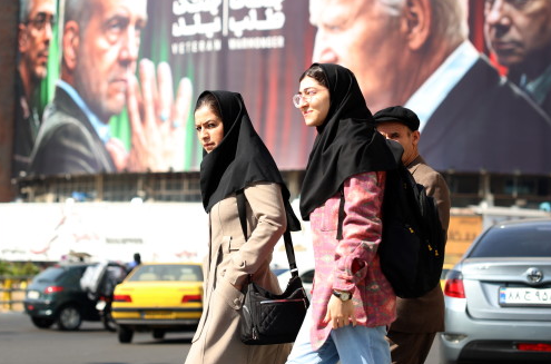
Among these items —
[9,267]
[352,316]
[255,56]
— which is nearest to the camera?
[352,316]

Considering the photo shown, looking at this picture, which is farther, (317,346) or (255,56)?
(255,56)

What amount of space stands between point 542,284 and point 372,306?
477 centimetres

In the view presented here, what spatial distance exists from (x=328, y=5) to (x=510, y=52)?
9616mm

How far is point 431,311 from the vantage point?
6.86 metres

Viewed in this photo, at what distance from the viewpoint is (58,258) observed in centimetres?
6413

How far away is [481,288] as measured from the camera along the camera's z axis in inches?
398

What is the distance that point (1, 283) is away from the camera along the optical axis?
42.0m

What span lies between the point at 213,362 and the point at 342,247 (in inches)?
37.9

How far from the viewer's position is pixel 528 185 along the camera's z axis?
7483 centimetres

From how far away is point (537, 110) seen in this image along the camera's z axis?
235 ft

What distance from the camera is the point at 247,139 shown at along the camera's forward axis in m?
6.20

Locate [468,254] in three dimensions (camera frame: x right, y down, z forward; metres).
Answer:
(1.47, 0.55, 10.59)

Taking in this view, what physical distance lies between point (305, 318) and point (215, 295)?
54 cm

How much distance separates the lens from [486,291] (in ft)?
33.1

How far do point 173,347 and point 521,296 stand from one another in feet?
33.1

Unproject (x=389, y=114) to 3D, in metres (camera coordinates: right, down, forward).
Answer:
(0.59, -0.35, 7.21)

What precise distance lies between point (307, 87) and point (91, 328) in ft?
71.9

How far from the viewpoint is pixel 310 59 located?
72.2 m

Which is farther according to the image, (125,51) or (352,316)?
(125,51)

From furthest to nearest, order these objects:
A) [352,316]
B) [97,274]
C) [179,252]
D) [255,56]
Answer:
[255,56]
[179,252]
[97,274]
[352,316]

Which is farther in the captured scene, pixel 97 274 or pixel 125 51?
pixel 125 51

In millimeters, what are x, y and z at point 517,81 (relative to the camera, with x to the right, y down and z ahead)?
(12371, -5138, 71049)
